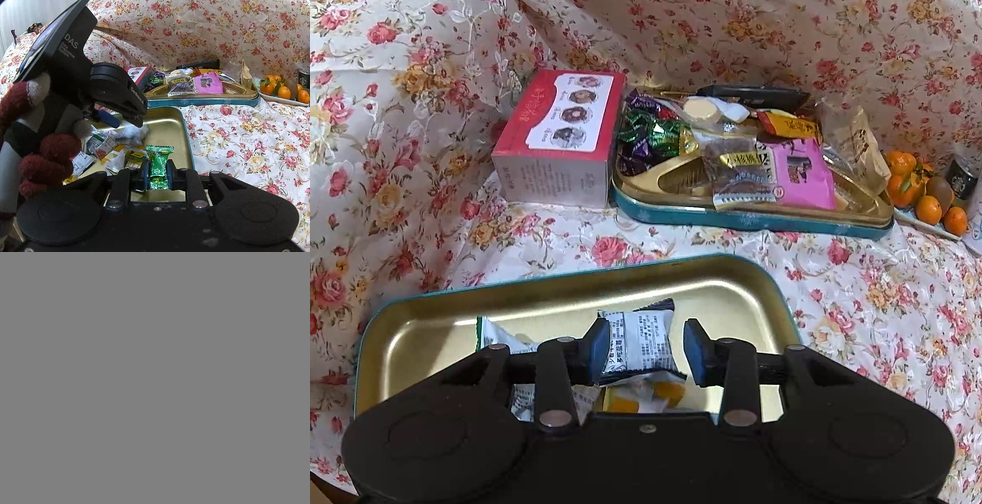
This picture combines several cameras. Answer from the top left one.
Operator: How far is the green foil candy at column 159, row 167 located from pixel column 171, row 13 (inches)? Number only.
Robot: 16.1
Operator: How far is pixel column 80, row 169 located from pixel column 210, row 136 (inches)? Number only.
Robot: 9.7
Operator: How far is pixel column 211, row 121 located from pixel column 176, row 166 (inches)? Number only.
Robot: 5.0
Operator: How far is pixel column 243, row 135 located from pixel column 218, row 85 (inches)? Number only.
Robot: 5.5
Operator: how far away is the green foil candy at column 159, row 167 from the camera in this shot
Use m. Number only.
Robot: 0.133
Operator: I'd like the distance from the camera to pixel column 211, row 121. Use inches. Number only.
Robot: 11.2
